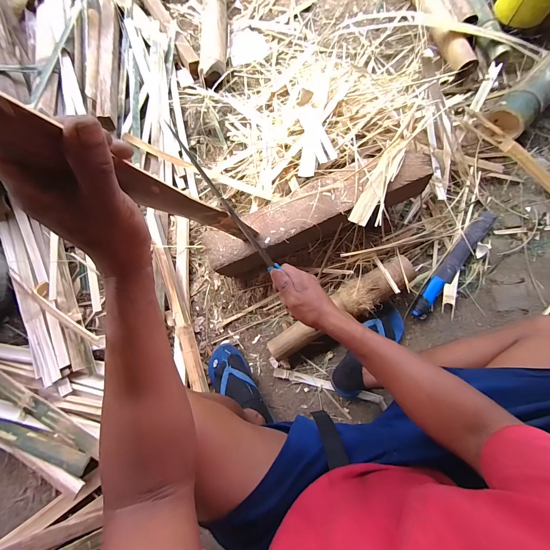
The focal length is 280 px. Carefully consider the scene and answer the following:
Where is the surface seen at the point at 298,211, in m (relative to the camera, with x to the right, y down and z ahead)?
(0.058, -0.156, 0.688)

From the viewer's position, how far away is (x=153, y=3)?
110.4 centimetres

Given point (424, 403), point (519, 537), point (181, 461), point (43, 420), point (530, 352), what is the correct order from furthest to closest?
point (43, 420) > point (530, 352) > point (424, 403) > point (181, 461) > point (519, 537)

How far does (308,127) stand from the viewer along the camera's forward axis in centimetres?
77.0

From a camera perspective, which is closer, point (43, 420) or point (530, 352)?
point (530, 352)

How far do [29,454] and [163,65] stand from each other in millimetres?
1234

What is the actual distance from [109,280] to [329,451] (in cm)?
42.1

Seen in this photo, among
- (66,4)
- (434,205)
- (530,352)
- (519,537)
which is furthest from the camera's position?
(66,4)

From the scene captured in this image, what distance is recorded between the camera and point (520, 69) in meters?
1.026

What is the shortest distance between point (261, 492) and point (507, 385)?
16.34 inches

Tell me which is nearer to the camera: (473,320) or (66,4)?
(473,320)

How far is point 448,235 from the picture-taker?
2.674ft

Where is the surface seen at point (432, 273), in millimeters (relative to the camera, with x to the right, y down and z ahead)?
(449, -5, 799)

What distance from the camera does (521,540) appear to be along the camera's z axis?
20.2cm

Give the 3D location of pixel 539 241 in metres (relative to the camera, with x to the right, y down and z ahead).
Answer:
(0.779, -0.100, 0.828)

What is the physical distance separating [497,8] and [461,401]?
141.1 cm

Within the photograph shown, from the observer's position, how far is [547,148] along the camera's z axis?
0.901m

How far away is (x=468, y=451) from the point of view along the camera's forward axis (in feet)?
1.128

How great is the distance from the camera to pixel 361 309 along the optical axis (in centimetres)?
71.8

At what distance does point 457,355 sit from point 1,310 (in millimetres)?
1173

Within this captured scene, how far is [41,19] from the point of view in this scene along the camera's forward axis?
0.968 m

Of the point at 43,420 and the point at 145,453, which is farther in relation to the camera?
the point at 43,420

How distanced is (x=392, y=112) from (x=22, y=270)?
3.679 feet
